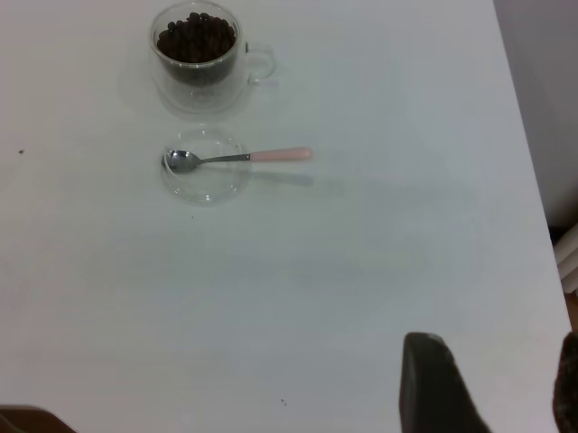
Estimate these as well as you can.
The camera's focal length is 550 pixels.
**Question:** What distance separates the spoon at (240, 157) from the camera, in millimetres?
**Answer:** 540

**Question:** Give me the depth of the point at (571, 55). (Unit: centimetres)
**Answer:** 88.1

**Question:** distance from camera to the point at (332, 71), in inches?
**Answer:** 23.5

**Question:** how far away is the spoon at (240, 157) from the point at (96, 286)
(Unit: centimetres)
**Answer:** 18.1

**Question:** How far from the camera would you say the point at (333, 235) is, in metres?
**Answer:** 0.506

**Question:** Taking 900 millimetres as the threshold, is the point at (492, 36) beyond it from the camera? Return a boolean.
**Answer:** False

